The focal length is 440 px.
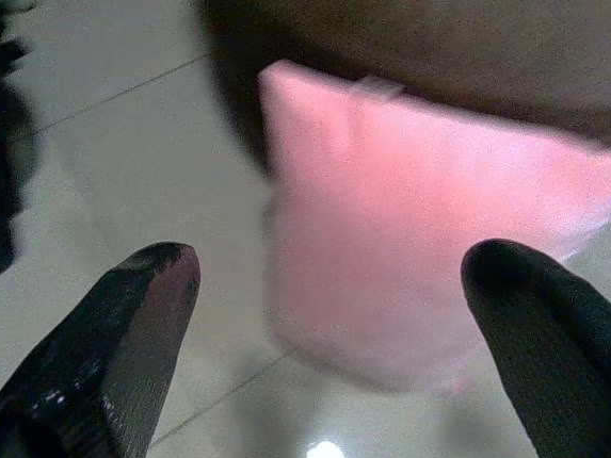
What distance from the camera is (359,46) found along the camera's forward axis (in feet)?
1.159

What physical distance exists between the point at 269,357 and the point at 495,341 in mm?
554

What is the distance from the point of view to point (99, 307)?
67 mm

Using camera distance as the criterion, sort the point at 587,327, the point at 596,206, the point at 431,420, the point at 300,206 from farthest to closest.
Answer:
the point at 431,420, the point at 300,206, the point at 596,206, the point at 587,327

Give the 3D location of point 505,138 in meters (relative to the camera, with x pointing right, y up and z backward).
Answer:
(0.154, 0.069, -0.330)

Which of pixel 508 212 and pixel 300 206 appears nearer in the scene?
pixel 508 212

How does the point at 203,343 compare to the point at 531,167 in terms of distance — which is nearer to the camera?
the point at 531,167

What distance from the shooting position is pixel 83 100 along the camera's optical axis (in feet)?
2.663

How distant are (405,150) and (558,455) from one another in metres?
0.276

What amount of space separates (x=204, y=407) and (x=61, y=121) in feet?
1.928

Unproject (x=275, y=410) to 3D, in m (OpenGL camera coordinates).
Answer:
(-0.041, -0.248, -0.591)

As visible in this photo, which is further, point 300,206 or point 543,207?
point 300,206

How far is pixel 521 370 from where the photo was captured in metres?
0.082

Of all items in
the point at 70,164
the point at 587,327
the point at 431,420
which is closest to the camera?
the point at 587,327

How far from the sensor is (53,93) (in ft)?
2.681

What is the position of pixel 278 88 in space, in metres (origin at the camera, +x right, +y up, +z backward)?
(-0.022, 0.115, -0.352)

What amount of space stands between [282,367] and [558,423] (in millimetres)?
570

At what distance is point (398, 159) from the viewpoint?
32.8 centimetres

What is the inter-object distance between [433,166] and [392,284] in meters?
0.106

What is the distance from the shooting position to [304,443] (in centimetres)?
57.5

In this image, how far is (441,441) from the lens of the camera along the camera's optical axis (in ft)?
1.895

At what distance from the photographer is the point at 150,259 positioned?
83 mm

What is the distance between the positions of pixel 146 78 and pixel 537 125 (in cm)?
72.3
